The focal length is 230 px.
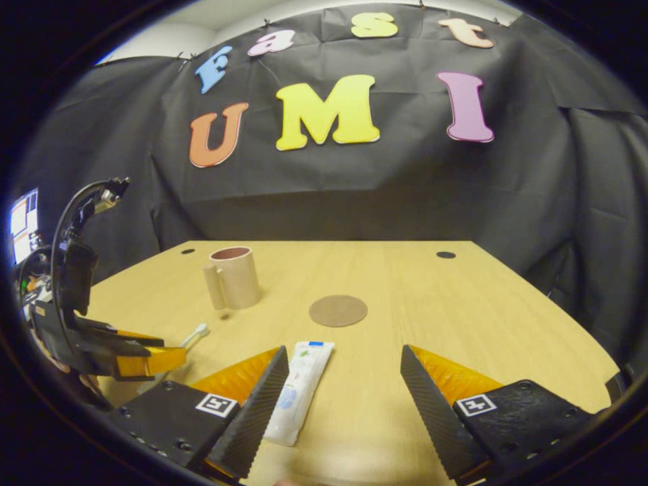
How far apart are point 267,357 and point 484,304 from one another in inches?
13.21

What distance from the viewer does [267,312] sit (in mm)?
341

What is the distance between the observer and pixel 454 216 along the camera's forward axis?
1.978 ft

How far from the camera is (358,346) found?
0.249 metres

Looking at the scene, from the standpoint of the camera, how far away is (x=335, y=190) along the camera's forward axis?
0.681 metres

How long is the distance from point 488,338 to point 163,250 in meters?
1.258

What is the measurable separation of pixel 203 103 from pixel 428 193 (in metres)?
1.136

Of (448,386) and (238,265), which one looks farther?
(238,265)

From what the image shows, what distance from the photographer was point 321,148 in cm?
68.1

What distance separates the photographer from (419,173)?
0.599 meters

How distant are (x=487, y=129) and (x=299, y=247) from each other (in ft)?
2.334

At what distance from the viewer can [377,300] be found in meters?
0.355

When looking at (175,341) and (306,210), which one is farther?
(306,210)

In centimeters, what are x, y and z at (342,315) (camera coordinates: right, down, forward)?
(2.5, 12.0, 31.8)

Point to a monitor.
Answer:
(23, 224)

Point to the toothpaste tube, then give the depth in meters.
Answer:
(299, 390), 0.161 meters

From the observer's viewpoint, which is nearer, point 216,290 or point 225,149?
point 216,290

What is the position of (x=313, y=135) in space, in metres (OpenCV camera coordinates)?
(-0.043, -0.407, 0.687)

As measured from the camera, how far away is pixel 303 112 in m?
0.683
